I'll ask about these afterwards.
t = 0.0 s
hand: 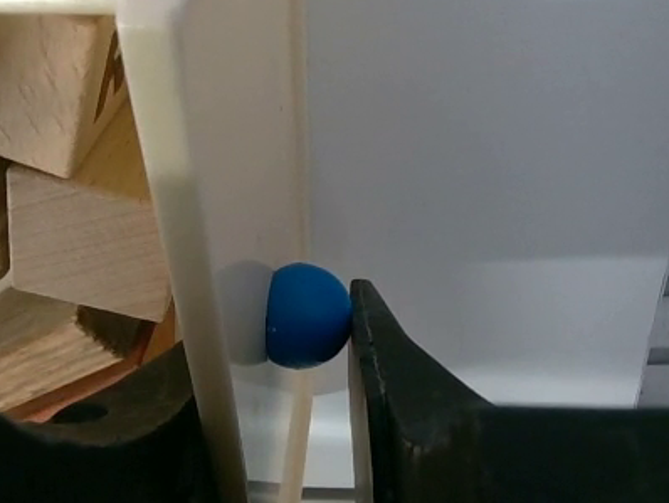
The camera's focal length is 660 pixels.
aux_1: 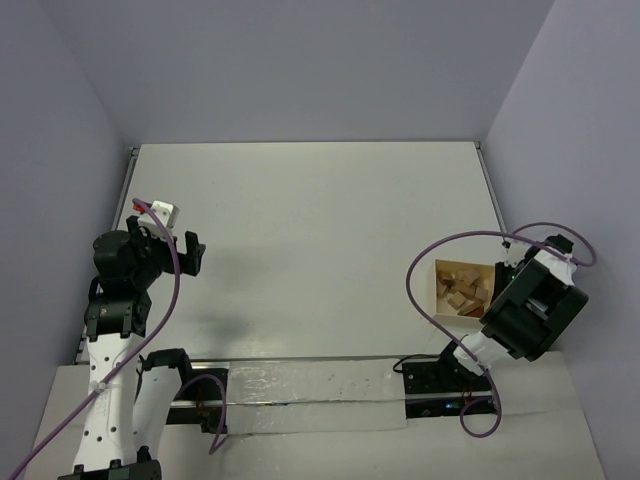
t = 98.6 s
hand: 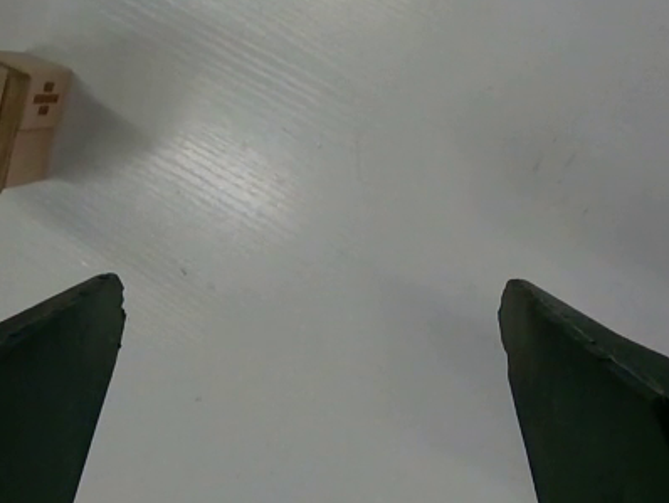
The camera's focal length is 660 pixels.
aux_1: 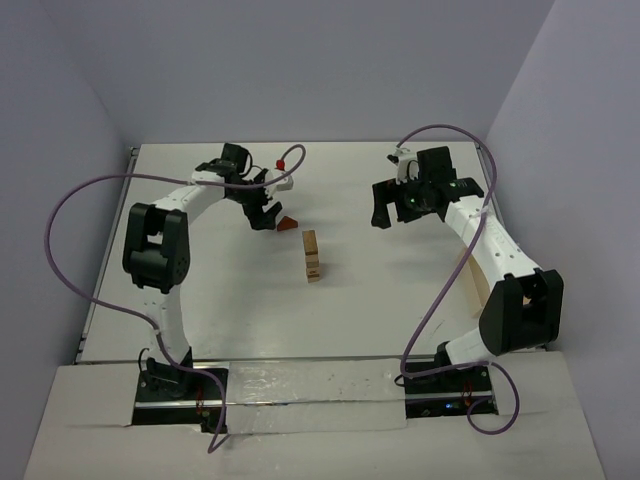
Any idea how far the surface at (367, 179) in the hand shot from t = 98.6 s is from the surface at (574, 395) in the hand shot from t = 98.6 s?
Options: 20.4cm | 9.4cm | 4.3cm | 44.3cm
20.4cm

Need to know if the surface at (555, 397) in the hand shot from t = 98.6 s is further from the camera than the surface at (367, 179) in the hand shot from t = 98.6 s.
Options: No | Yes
No

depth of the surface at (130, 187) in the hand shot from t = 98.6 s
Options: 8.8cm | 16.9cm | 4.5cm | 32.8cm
32.8cm

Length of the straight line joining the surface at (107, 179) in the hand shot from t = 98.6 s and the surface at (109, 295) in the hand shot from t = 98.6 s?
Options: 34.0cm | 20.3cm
20.3cm

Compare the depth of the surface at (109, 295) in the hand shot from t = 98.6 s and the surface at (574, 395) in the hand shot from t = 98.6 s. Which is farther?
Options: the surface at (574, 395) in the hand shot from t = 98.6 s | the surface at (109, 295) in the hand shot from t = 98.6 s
the surface at (109, 295) in the hand shot from t = 98.6 s

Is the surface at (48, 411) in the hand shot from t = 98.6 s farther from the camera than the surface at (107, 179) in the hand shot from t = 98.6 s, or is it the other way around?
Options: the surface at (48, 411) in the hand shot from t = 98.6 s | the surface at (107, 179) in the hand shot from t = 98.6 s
the surface at (107, 179) in the hand shot from t = 98.6 s

